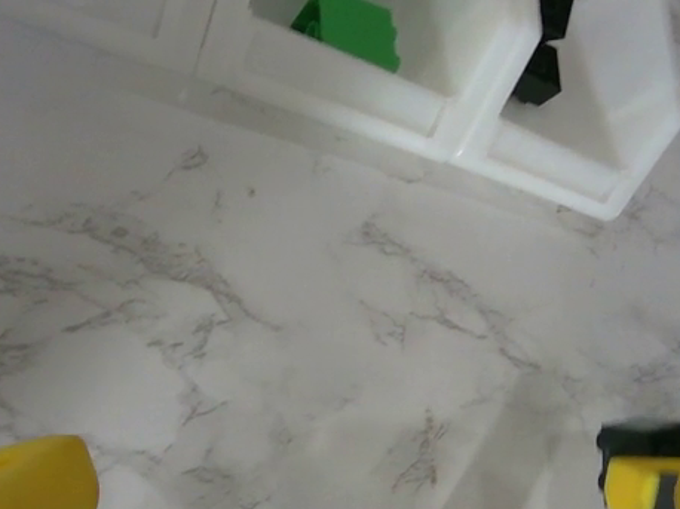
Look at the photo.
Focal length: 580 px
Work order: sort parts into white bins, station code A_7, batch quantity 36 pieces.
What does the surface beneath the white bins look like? White marble with grey veins
For this image, determine the depth of the spot at pixel 573,187. Give it in cm. No need to be exact. Tell me briefly. Roughly 31 centimeters.
Which of the spot at pixel 291,312 or the spot at pixel 590,171 is the shorter distance from the camera? Tell me briefly. The spot at pixel 291,312 is in front.
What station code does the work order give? The work order gives station code A_7.
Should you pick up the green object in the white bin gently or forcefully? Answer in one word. Gently
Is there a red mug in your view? No, there's no red mug.
Which one is less deep in the scene, the spot at pixel 640,168 or the spot at pixel 478,92? Tell me briefly. the spot at pixel 478,92
